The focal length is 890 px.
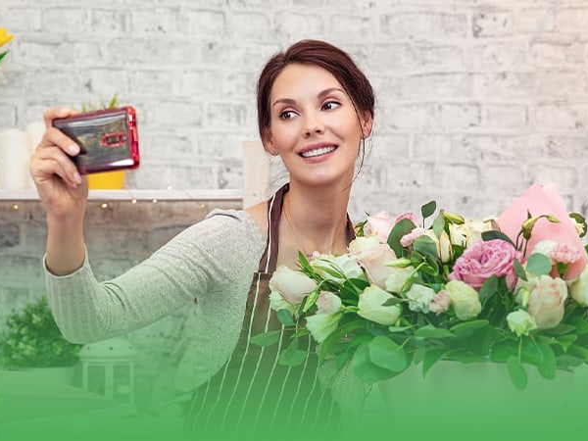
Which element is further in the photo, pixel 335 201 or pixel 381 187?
pixel 381 187

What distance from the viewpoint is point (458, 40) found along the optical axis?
3093mm

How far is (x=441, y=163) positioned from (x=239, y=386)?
177 cm

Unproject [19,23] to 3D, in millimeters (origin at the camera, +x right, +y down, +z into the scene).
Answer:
(-940, -676, 3077)

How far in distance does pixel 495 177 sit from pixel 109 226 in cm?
135

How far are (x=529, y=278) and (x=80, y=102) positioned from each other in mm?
2521

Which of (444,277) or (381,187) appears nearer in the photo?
(444,277)

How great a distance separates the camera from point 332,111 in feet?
4.97

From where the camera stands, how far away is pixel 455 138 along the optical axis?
309cm

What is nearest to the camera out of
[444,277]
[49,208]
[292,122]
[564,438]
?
[564,438]

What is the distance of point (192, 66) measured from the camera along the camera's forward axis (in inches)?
121

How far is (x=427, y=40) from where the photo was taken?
309 centimetres

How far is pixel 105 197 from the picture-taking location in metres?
2.77

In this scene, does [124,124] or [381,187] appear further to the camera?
[381,187]

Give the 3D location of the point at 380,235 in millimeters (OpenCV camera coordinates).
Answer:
(88, 15, 904)

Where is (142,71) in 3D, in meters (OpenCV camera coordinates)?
(-0.52, -0.51, 3.07)

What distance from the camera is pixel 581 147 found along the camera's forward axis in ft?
10.2

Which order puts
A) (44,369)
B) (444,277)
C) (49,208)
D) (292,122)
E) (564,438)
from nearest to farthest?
1. (564,438)
2. (444,277)
3. (49,208)
4. (292,122)
5. (44,369)

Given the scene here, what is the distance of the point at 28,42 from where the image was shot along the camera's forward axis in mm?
3078

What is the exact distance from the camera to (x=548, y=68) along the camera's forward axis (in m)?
3.10

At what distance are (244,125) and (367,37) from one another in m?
0.53

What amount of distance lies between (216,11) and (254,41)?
167 mm

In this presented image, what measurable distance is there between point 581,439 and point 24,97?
9.08ft
